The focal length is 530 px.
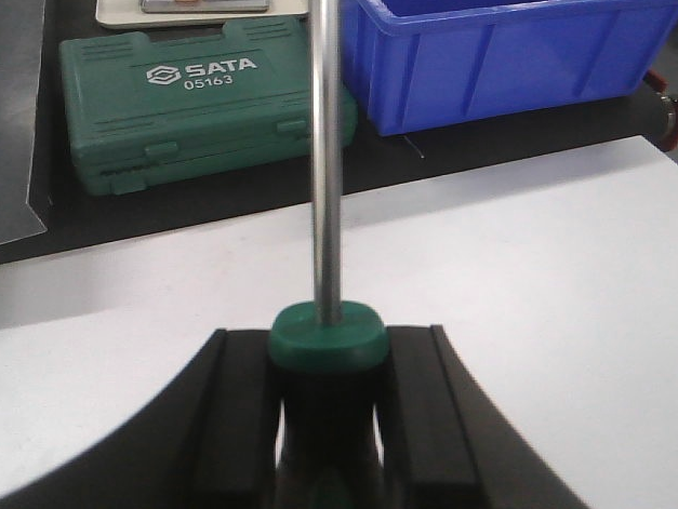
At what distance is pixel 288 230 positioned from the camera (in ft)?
2.185

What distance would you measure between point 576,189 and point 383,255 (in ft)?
1.014

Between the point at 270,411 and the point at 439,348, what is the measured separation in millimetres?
37

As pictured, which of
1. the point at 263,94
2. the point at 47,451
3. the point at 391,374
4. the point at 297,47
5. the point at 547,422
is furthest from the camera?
the point at 297,47

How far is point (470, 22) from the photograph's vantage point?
625 mm

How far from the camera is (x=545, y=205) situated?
72.4 centimetres

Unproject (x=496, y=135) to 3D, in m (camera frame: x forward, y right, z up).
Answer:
(0.777, 0.230, 0.174)

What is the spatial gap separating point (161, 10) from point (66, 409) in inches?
28.61

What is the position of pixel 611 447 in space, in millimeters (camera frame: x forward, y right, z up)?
(507, 249, -177)

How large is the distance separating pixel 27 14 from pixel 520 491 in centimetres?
92.3

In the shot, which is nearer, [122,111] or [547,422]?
[547,422]

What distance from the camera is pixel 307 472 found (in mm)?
101

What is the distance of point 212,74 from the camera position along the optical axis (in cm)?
68.6

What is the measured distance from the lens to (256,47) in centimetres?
73.6

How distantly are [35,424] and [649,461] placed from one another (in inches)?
21.87

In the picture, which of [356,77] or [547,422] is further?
[356,77]

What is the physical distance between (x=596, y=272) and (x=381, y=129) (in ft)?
1.064

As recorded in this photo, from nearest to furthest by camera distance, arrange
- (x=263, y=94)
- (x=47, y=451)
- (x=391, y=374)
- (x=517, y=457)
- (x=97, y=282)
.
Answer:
1. (x=517, y=457)
2. (x=391, y=374)
3. (x=47, y=451)
4. (x=97, y=282)
5. (x=263, y=94)

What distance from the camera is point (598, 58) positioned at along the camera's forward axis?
2.472 ft

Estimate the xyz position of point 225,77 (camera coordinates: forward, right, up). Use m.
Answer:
(0.682, -0.147, 0.230)

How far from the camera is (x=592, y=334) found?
58.9cm

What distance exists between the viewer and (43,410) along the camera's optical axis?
1.635ft

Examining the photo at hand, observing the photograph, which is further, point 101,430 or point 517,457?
point 101,430
